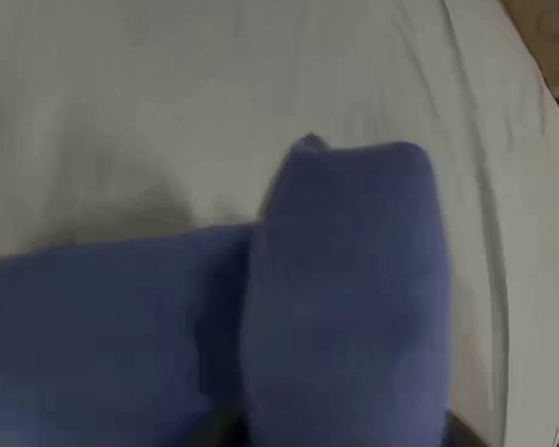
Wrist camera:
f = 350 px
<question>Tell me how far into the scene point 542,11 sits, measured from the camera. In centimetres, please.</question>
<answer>about 56.1cm</answer>
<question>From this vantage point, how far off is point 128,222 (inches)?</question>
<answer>about 6.6in</answer>
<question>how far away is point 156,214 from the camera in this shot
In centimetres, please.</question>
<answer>about 17.5cm</answer>
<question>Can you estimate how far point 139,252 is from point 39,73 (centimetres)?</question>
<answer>about 14.5cm</answer>
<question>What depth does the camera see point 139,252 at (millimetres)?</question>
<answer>about 120mm</answer>
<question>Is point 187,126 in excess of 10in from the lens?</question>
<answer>no</answer>
